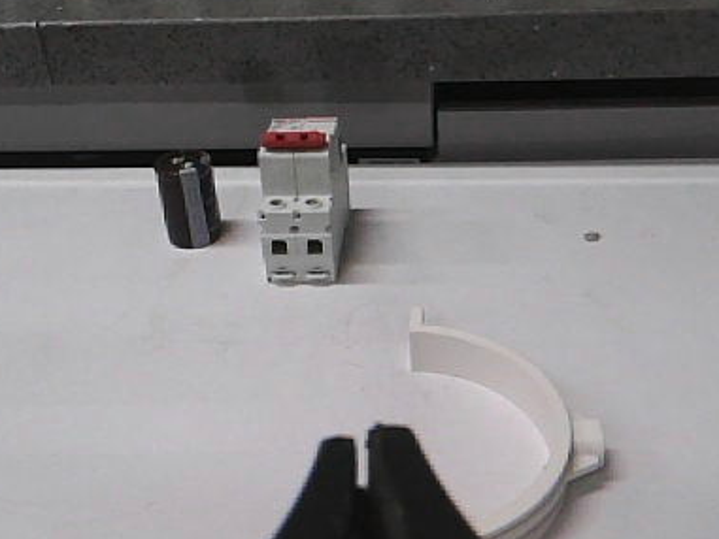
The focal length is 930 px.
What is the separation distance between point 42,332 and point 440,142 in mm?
266

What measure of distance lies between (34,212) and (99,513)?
0.844 ft

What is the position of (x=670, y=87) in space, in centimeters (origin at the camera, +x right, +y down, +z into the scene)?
(18.5, -10.8, 55.4)

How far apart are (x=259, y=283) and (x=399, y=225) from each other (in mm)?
89

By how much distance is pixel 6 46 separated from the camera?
0.548m

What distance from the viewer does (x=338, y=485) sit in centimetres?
9.8

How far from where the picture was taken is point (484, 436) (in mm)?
367

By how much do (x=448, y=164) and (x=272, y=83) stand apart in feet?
0.388

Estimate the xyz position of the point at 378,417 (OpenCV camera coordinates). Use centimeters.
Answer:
(0.8, 6.0, 37.9)

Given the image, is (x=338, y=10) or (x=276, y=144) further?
(x=338, y=10)

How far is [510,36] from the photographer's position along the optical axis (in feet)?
1.673

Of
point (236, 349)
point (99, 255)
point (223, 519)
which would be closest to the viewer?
point (223, 519)

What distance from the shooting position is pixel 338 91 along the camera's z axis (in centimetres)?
56.2

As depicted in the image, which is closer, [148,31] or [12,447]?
[12,447]

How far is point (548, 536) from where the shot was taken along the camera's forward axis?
323 millimetres

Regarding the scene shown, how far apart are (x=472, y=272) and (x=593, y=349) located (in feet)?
0.267

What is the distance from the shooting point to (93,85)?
0.566 metres

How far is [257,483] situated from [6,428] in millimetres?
114

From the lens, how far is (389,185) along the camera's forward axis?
0.551m

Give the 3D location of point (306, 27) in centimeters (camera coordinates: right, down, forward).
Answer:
(-3.0, -13.6, 52.0)

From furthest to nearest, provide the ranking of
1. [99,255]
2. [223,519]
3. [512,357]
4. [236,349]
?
[99,255]
[236,349]
[512,357]
[223,519]

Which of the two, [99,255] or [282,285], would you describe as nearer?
[282,285]

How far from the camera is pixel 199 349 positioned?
1.396 feet
